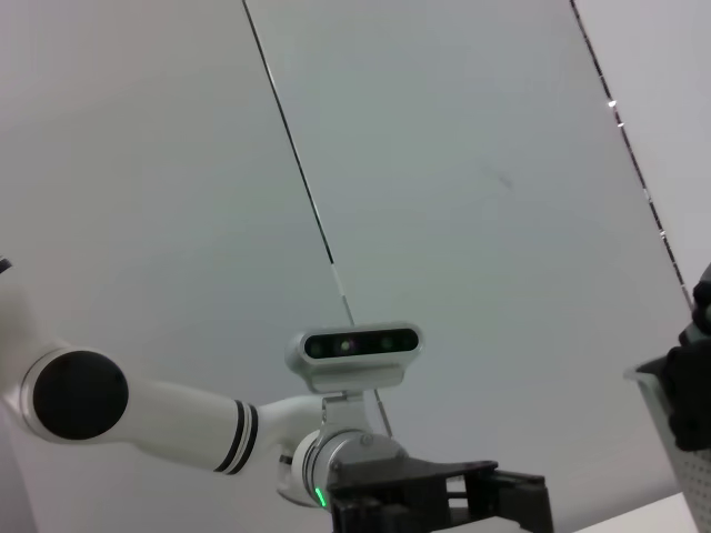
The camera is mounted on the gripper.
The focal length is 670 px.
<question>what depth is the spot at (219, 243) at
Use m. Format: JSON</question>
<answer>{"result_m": 0.766}</answer>
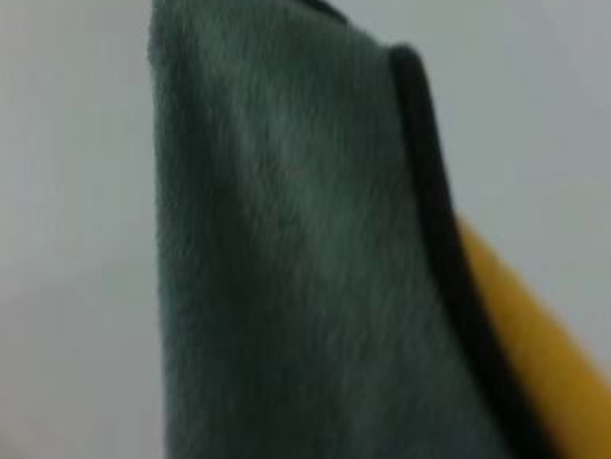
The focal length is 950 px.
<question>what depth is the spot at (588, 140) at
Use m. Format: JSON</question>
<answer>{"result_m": 0.813}</answer>
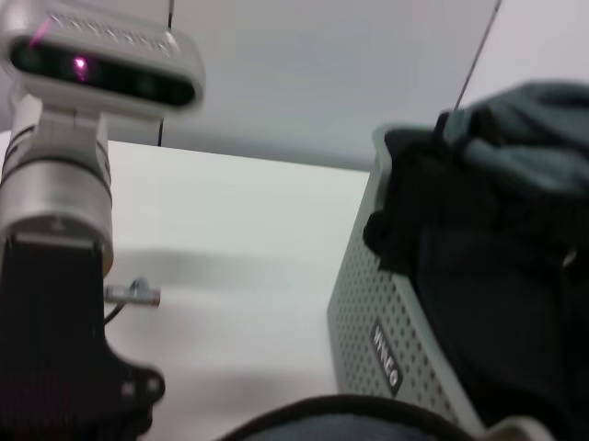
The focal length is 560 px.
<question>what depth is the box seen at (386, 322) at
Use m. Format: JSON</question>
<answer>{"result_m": 0.384}</answer>
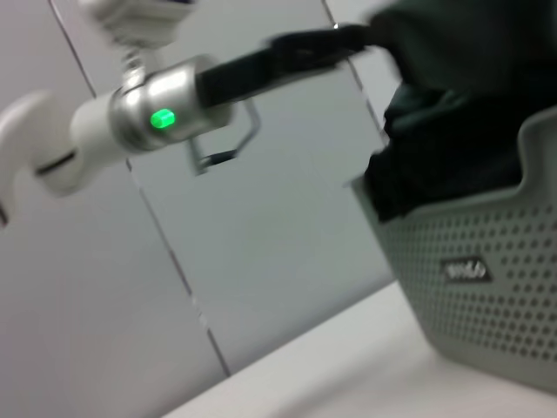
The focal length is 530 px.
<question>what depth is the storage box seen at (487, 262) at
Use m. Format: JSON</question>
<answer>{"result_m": 0.377}</answer>
